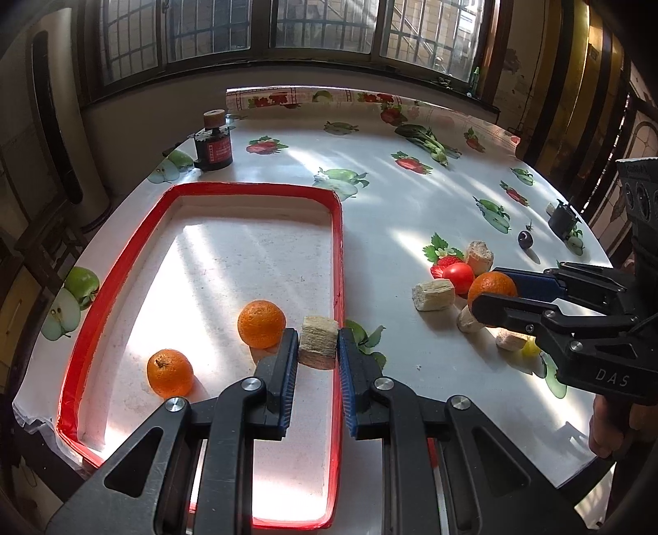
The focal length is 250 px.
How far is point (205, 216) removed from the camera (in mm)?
275

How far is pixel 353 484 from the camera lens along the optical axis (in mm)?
122

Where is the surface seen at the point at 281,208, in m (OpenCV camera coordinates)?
(-0.040, -0.071, 0.287)

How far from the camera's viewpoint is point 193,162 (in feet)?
1.189

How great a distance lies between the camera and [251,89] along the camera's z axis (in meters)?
0.456

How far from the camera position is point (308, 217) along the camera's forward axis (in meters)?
0.284

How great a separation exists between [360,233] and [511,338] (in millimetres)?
195

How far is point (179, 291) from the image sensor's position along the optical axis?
0.676ft

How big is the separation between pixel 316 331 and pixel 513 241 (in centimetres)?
36.5

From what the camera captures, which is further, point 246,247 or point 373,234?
point 373,234

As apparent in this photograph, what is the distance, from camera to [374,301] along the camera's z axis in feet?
0.718

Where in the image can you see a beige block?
(318,343)

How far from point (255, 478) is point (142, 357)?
12.7cm

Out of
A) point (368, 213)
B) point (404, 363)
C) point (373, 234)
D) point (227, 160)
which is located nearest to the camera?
point (404, 363)

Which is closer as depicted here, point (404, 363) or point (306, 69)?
point (404, 363)

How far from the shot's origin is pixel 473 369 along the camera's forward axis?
178 mm

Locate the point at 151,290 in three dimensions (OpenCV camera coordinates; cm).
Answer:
(-15.5, 1.9, 20.3)

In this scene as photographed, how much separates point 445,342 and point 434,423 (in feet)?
0.504
